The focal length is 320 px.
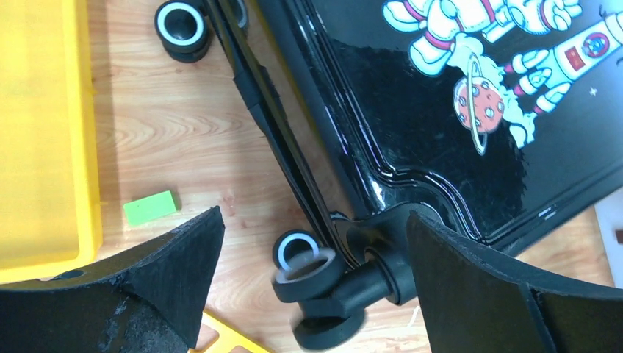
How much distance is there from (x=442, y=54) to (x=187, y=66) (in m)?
0.306

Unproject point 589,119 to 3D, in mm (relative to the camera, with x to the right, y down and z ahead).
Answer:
(196, -44, 226)

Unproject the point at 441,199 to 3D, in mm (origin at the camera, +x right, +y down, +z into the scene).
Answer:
(77, 12, 196)

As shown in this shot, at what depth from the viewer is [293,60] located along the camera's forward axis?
0.189 m

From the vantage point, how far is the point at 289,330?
391 millimetres

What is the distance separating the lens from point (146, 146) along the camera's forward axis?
14.51 inches

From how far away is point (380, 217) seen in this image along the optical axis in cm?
19.1

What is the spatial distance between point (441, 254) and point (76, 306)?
0.100 meters

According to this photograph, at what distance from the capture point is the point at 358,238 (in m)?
0.219

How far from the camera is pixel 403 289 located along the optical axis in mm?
194

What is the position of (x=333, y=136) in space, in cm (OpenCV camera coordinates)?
(1.0, -2.6, 19.0)

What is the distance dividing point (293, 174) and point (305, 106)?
0.091 metres

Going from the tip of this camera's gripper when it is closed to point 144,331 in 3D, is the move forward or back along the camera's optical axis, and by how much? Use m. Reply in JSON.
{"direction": "back", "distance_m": 0.069}

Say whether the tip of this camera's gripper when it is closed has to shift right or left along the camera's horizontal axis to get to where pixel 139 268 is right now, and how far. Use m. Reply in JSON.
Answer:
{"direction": "left", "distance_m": 0.043}

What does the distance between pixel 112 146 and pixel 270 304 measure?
0.861ft

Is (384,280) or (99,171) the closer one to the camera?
(384,280)

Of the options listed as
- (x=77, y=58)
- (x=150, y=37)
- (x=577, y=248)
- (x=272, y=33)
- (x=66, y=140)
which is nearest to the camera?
(x=272, y=33)

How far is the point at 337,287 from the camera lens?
0.201m

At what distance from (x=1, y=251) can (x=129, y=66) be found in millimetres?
238

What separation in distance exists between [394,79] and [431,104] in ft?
0.094

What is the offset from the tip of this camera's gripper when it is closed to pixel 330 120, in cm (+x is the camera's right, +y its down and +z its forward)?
(0.9, -5.3, 4.0)

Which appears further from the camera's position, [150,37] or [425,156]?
[150,37]

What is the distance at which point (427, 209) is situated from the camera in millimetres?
194

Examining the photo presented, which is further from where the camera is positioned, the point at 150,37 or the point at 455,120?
the point at 150,37

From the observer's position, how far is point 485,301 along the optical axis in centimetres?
8.1

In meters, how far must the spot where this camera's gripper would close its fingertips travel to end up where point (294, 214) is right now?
0.255

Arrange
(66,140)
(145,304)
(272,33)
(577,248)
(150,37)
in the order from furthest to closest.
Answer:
(577,248) > (150,37) > (66,140) > (272,33) > (145,304)
